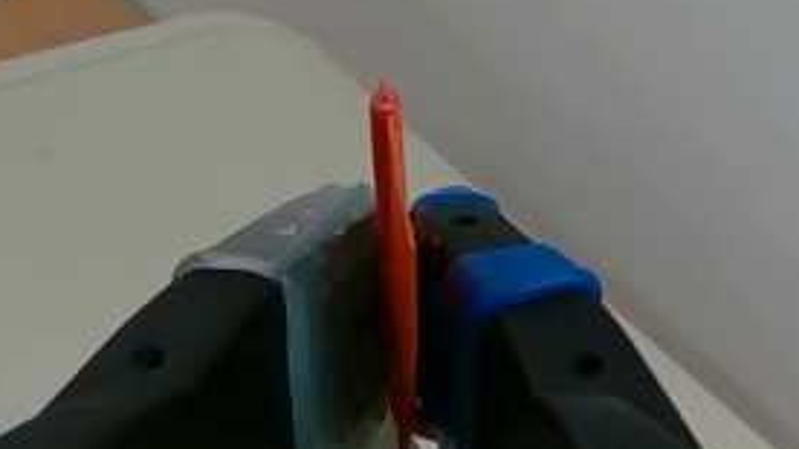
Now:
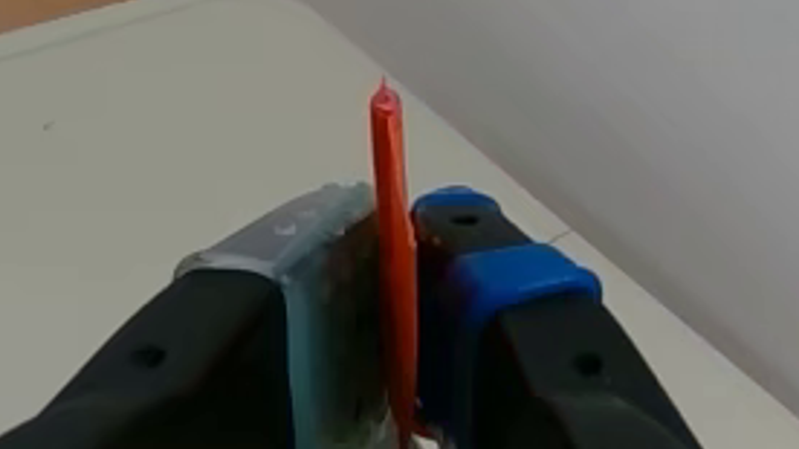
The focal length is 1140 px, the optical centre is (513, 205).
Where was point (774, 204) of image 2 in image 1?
[765, 241]
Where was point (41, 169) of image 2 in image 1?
[39, 197]
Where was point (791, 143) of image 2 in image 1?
[783, 182]
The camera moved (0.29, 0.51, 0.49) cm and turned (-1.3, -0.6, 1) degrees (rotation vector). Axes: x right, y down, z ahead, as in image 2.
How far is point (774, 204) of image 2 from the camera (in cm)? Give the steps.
Same point in image 1: (765, 241)
Lens distortion: small
Corrected for the turn = (765, 241) rotated by (1.3, 0.6, -1) degrees = (778, 211)
Disparity in y = 211 - 204 = 7 px, too small to triangulate
Estimated depth ≈ 71.0 cm
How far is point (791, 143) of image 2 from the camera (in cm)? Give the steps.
Same point in image 1: (783, 182)
Lens distortion: small
Corrected for the turn = (783, 182) rotated by (1.3, 0.6, -1) degrees = (795, 151)
Disparity in y = 151 - 143 = 8 px, too small to triangulate
Estimated depth ≈ 68.8 cm
